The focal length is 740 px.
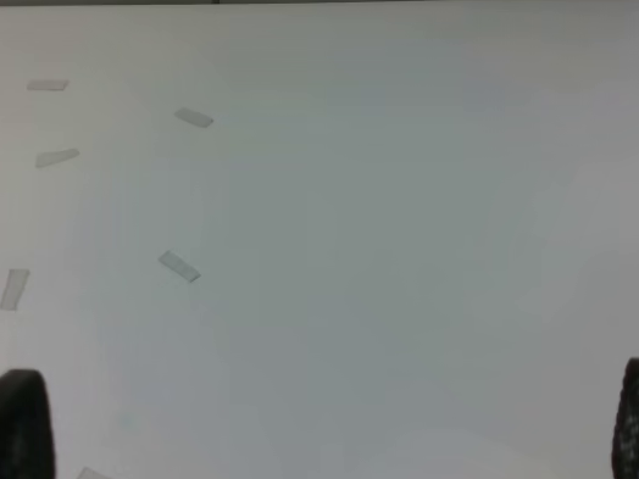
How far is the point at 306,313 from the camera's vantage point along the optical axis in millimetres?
454

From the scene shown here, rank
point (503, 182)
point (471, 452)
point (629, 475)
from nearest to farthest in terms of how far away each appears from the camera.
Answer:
1. point (629, 475)
2. point (471, 452)
3. point (503, 182)

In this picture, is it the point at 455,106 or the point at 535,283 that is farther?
the point at 455,106

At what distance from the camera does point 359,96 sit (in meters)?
0.589

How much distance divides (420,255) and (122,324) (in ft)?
0.628

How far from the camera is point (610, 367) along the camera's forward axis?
0.426 metres

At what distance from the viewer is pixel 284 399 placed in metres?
0.415

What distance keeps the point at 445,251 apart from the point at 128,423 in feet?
0.726

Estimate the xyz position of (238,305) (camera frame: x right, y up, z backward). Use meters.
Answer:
(-0.050, -0.041, -0.458)

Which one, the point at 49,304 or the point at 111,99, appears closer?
the point at 49,304

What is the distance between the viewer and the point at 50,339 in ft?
1.458

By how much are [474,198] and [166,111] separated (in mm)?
248

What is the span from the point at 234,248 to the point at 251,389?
10.6 centimetres

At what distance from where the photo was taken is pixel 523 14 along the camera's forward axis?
66.0 centimetres

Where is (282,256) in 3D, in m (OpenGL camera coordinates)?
(-0.024, -0.011, -0.483)

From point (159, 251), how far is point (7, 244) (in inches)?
3.98

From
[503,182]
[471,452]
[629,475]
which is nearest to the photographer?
[629,475]

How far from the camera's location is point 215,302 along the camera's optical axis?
46.0cm

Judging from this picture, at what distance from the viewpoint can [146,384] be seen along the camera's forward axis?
1.388 feet

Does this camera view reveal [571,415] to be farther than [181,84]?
No

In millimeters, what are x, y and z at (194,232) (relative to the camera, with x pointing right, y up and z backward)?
(-84, 5, -499)

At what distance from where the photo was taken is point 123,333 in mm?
446

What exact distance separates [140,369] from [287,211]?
148mm
